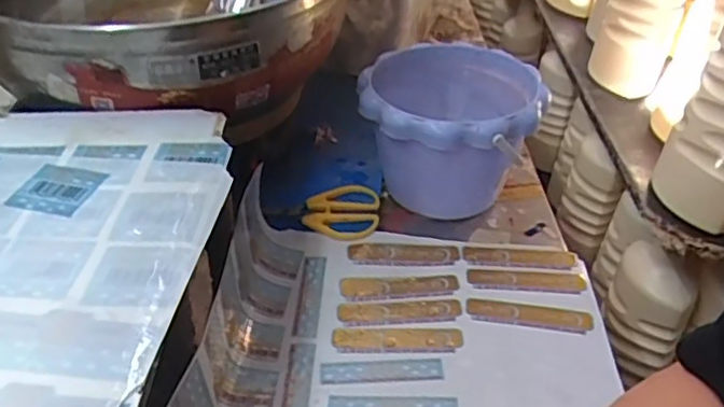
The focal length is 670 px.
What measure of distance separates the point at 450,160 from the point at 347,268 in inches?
4.69

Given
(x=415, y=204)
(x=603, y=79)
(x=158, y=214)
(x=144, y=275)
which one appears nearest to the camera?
(x=144, y=275)

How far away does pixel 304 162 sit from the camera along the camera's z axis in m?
0.643

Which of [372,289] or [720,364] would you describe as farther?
[372,289]

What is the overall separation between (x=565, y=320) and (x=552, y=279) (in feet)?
0.142

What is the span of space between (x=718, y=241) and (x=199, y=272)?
1.362 ft

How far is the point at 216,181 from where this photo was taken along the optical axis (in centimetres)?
40.4

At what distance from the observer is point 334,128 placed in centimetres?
70.7

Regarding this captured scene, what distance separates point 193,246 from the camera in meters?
0.368

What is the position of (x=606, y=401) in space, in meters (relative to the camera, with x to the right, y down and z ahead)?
(0.164, 0.133, 0.450)

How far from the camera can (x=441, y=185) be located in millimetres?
569

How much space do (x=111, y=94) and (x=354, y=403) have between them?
268 millimetres

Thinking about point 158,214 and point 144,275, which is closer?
point 144,275

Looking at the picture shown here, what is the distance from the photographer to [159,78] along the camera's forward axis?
1.493ft

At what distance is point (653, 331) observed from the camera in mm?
652

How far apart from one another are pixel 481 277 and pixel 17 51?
14.92 inches

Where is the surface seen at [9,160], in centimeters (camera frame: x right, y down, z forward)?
(-22.6, -2.7, 42.9)

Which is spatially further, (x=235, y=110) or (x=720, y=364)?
(x=235, y=110)

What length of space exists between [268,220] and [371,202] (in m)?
0.091

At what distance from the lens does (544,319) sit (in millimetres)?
504

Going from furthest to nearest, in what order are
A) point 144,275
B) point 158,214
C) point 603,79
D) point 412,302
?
point 603,79
point 412,302
point 158,214
point 144,275

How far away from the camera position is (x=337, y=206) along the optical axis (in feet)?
1.914

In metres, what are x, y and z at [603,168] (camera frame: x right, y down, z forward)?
(0.297, -0.043, 0.822)
